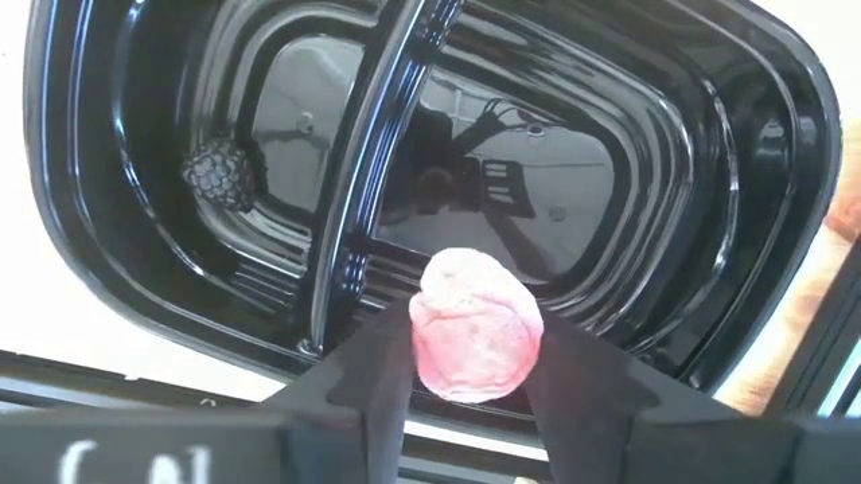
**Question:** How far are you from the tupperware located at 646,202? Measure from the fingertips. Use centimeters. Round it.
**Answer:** 10

